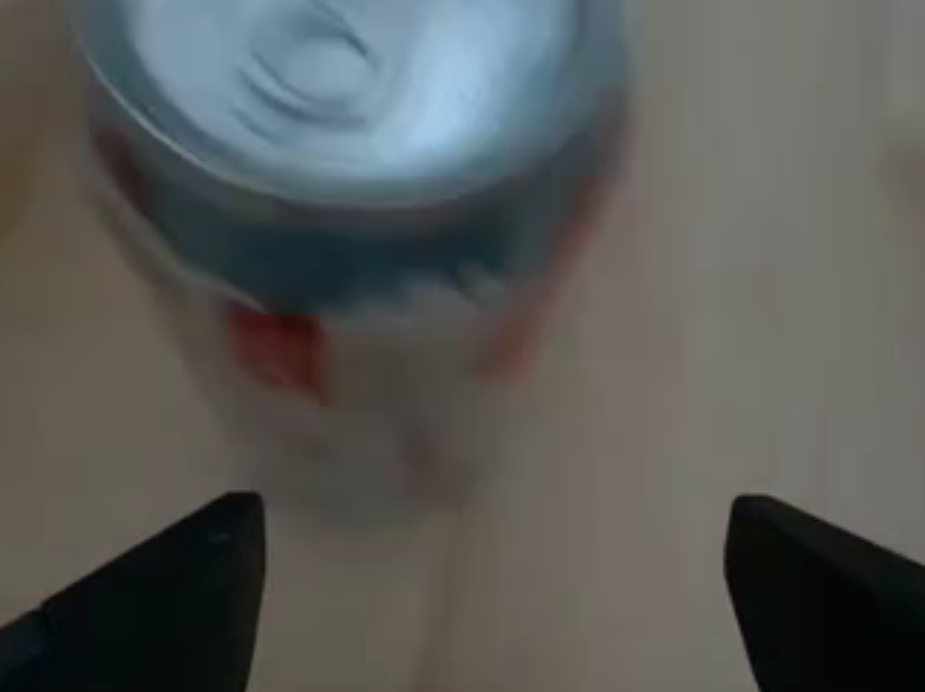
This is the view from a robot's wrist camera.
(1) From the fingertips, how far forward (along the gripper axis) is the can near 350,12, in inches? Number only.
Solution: 1.1
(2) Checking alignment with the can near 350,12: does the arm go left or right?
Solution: left
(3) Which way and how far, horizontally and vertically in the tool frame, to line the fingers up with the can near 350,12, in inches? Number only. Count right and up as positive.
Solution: (-0.7, 2.3)
